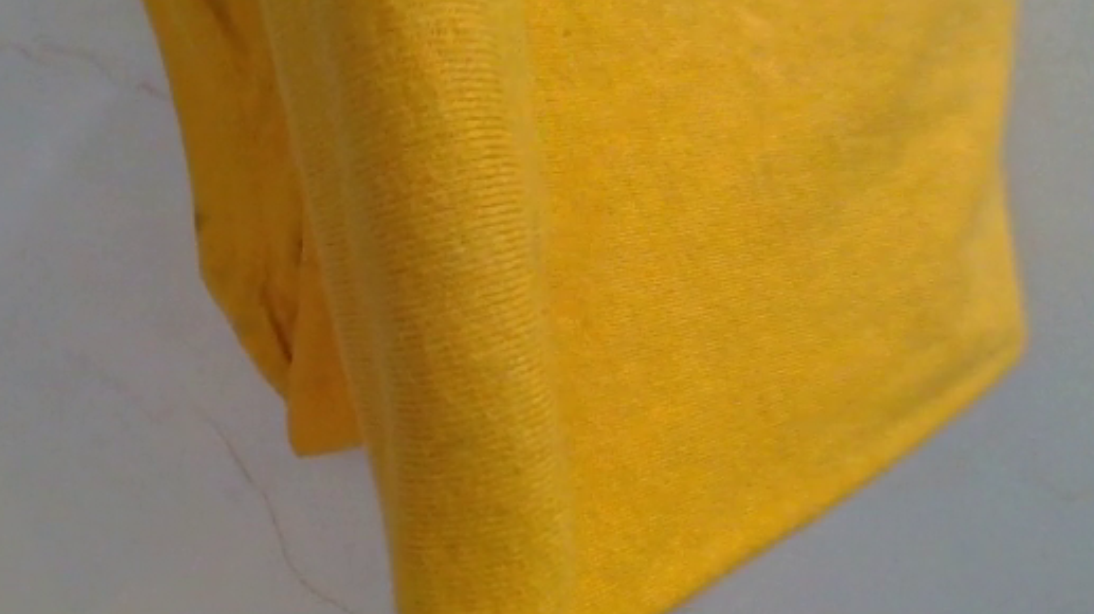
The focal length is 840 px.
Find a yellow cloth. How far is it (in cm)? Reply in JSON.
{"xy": [720, 147], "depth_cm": 18.9}
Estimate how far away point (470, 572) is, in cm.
7.3
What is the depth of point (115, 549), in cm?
35.8
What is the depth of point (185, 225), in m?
0.295
